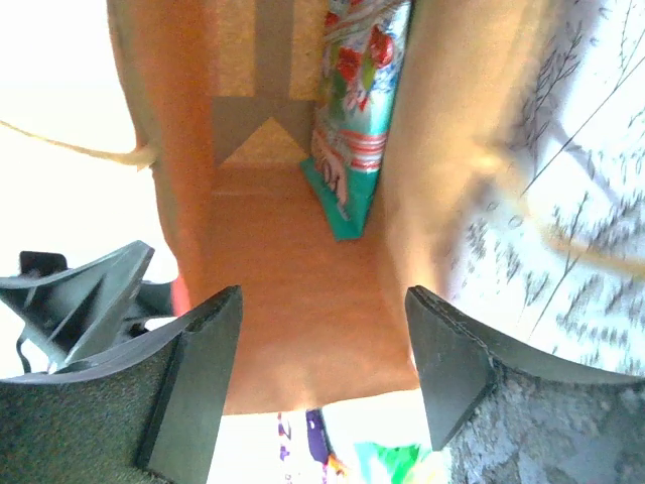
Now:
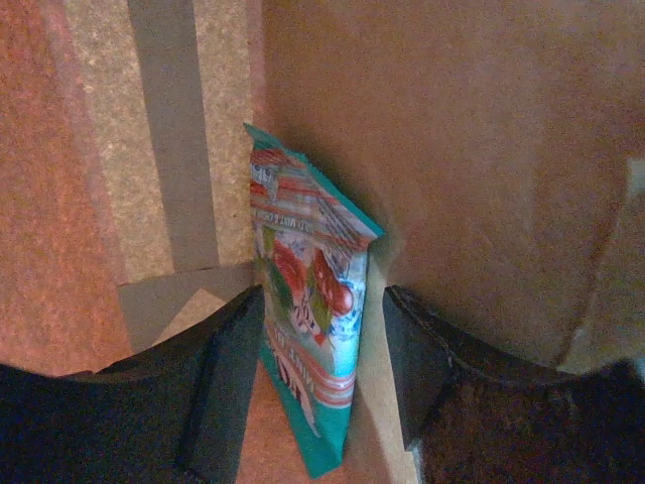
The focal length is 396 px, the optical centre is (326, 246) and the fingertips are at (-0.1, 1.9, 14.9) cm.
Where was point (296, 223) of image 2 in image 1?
[360, 25]
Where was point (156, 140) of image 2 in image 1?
out of view
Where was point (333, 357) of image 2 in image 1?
[371, 114]
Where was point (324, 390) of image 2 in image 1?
[359, 155]
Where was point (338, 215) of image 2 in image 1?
out of view
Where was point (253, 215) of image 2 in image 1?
[324, 44]
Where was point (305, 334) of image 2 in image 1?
[352, 110]
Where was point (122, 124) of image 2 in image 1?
out of view
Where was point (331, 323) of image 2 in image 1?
[374, 78]
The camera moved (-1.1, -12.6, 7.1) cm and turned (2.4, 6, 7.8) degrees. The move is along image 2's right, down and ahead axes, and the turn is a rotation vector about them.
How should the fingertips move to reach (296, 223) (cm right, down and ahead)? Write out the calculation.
Match in image 1: (360, 25)
Lens distortion: small
Corrected for the turn = (360, 25) rotated by (-2.4, -6, -7.8) degrees = (290, 46)
Disparity in y = 46 − 223 = -177 px
Pixels from centre = 46 − 246 = -200 px
Depth = (focal length × move down − pixels from centre × move ahead) ÷ disparity = (396 × (-12.6) − (-200) × 7.1) ÷ (-177) = (-4989.6 − (-1420)) ÷ (-177) = -3569.6 ÷ (-177) = 20.2 cm
Right of the camera = (x − centre x) × depth ÷ focal length = (296 − 326) × 20.2 ÷ 396 = -1.5 cm
Down from the camera = (y − centre y) × depth ÷ focal length = (223 − 246) × 20.2 ÷ 396 = -1.2 cm
From the fingertips = (right, down, depth) − fingertips = (-1.5, -1.2, 20.2) − (-0.1, 1.9, 14.9) = (-1.4, -3.1, 5.3) cm
Is that point where the fingertips would close? no
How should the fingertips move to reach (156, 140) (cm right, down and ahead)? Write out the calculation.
Match in image 1: out of view, so can't triangulate
Depth ≈ 22.9 cm
Right of the camera = (x − centre x) × depth ÷ focal length = (156 − 326) × 22.9 ÷ 396 = -9.8 cm
Down from the camera = (y − centre y) × depth ÷ focal length = (140 − 246) × 22.9 ÷ 396 = -6.1 cm
From the fingertips = (right, down, depth) − fingertips = (-9.8, -6.1, 22.9) − (-0.1, 1.9, 14.9) = (-9.7, -8.0, 8.0) cm
Is that point where the fingertips would close? no
